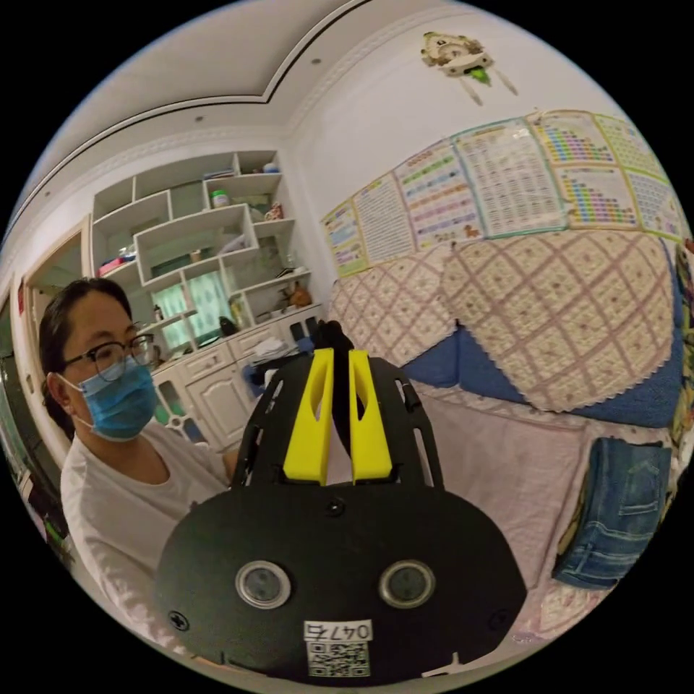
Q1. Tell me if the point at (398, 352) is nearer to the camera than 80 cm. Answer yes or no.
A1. No

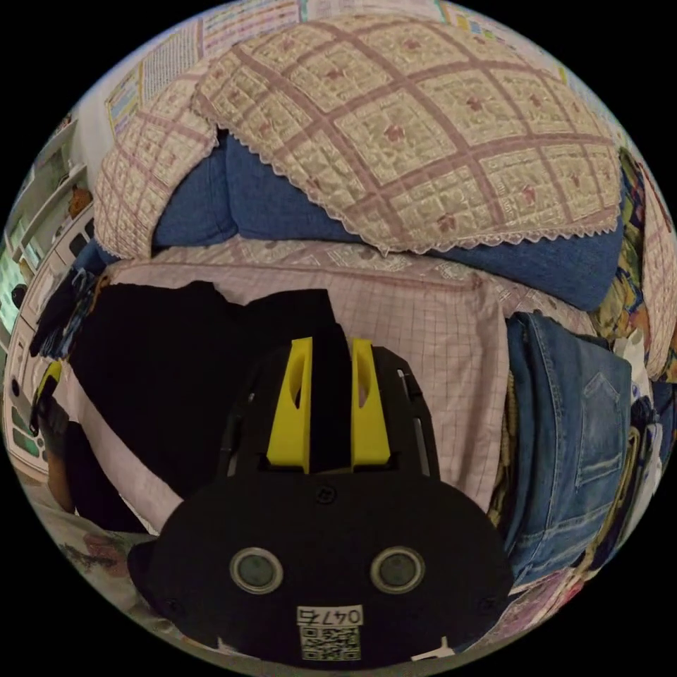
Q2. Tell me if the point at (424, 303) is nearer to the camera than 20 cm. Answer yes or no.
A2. No

